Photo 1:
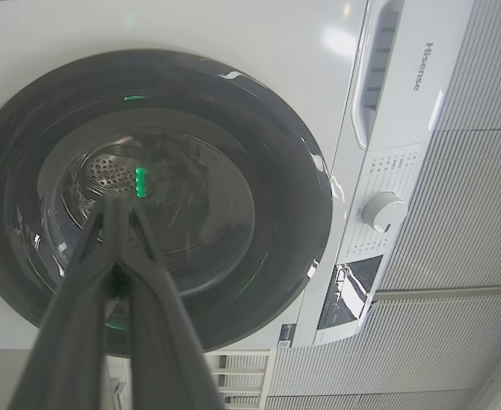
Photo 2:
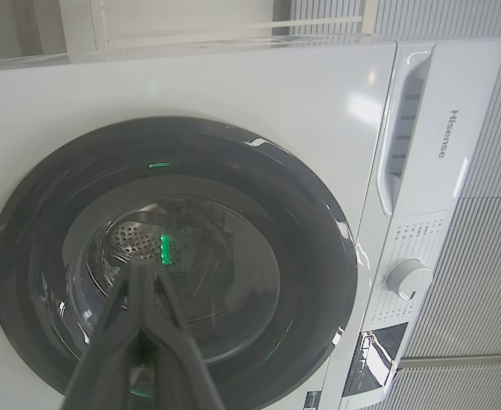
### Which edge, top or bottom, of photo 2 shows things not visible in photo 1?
Top

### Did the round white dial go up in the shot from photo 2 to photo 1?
Yes

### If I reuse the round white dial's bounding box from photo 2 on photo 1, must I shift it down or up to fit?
Up

